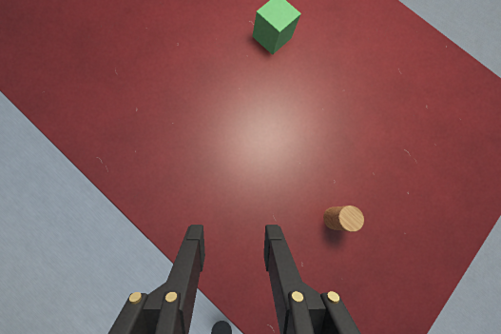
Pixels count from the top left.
For the TCP to aim directly at the cube, the required in-plane correction is 59mm to the right and 179mm up.
As shown by the wrist cam, the gripper reaches the surface at (219, 12) in aim by moving up.
The tool-frame vertical offset from the gripper line to the surface at (73, 35) comes out to 170mm up.
The gripper's remaining advance to be level with the cube is 257mm.
The cylinder lies roughly 186mm from the fingertips.
The surface at (73, 35) lies to the gripper's left.
